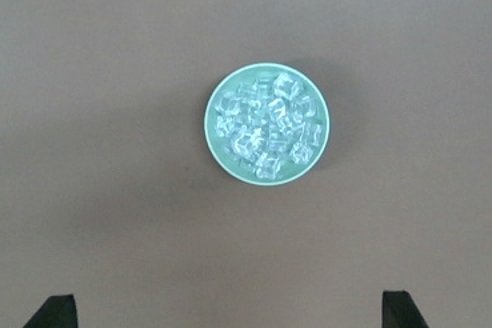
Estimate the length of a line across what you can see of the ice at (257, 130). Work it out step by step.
Actual span: about 11.9 cm
Edges: (221, 149), (318, 101)
Span in pixels = sqrt((318 - 221)^2 + (149 - 101)^2) = 108 px
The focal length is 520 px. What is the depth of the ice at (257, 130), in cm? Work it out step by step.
Distance from the camera = focal length * actual span / span in pixels = 520 * 11.9 / 108 = 57.3 cm
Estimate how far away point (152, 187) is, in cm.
63.0
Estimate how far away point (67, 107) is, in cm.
61.6
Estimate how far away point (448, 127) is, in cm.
60.3
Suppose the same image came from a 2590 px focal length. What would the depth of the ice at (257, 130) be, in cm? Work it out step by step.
Distance from the camera = focal length * actual span / span in pixels = 2590 * 11.9 / 108 = 285.4 cm
